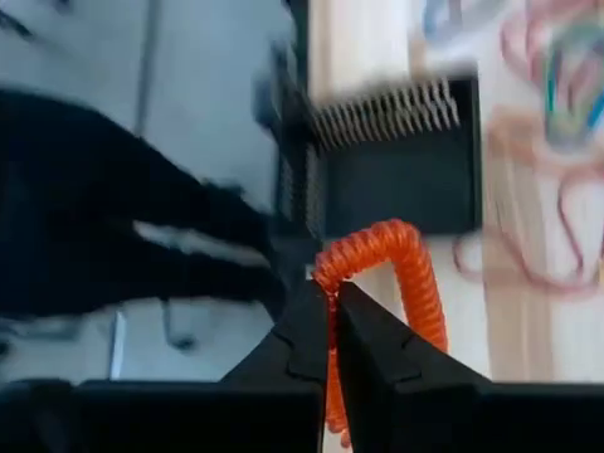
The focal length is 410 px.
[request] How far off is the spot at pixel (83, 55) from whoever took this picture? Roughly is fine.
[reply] 2542 mm or so.
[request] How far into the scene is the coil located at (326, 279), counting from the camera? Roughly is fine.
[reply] 104 mm.
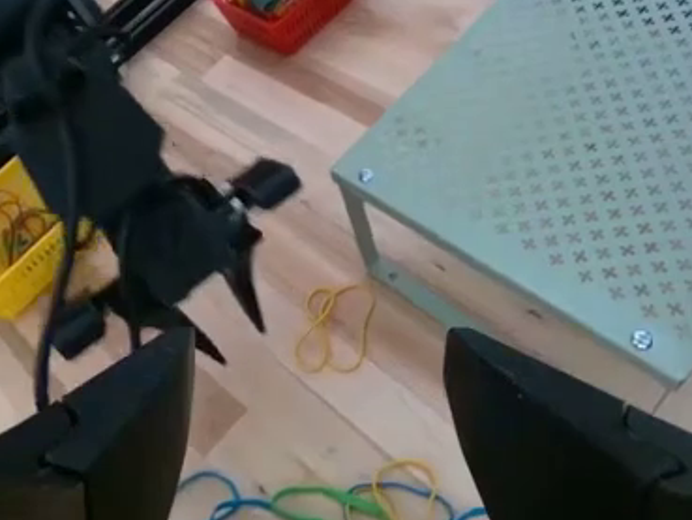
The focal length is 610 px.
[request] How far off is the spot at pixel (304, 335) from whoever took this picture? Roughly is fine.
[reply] 480 mm or so.
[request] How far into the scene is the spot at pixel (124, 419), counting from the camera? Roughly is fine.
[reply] 69 mm.
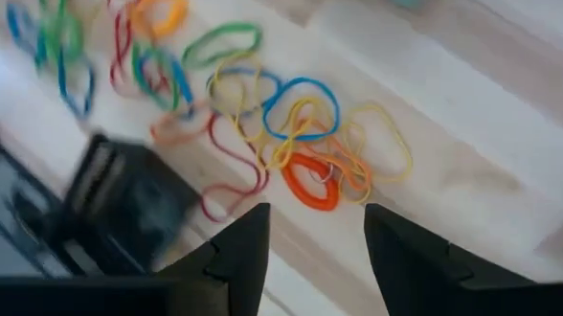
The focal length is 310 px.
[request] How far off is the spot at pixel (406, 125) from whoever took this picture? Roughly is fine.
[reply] 238 mm or so.
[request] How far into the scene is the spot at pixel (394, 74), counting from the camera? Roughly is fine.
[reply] 235 mm.
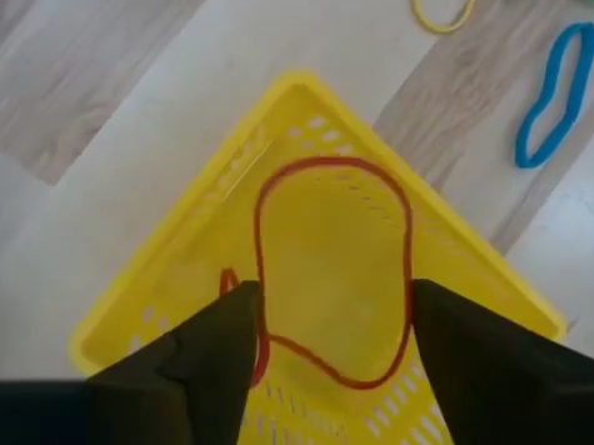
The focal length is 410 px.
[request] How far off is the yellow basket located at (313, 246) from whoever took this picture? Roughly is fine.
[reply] 188 mm or so.
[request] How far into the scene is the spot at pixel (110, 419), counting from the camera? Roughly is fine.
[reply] 37 mm.
